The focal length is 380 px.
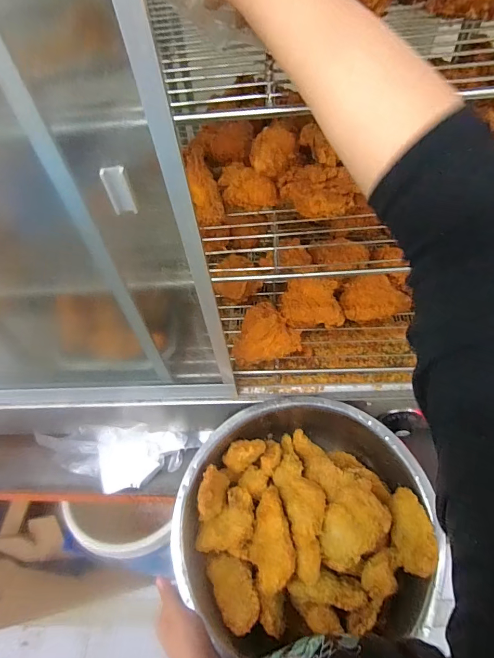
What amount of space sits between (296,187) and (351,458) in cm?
41.6

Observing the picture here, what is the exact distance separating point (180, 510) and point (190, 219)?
39.6 cm

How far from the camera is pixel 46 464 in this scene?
70.7 cm

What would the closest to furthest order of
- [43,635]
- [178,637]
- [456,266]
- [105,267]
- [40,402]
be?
[456,266] → [105,267] → [178,637] → [40,402] → [43,635]

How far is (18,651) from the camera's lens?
4.249 ft

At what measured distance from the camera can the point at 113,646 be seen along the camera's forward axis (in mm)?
1274

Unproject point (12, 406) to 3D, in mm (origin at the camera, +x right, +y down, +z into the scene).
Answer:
(-382, 126, 615)

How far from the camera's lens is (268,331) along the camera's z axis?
0.545 metres

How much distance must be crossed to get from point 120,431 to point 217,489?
0.243m

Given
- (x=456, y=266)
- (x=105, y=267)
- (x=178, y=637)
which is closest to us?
(x=456, y=266)

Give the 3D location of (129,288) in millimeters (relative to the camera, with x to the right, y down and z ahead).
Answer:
(-128, -44, 411)

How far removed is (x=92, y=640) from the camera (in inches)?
50.71

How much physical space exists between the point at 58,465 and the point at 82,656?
3.440 feet

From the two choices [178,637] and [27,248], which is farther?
[27,248]

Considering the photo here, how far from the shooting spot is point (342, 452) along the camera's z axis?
612mm

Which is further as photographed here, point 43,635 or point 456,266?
point 43,635

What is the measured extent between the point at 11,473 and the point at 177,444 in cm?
32.3

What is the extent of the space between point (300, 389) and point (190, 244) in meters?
0.328

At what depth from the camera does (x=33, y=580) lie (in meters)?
1.370

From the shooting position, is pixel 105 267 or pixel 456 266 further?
pixel 105 267

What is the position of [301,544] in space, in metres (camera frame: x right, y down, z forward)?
(0.070, 0.276, 0.483)

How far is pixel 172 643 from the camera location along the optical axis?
0.447 m

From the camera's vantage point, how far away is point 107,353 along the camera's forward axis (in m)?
0.566
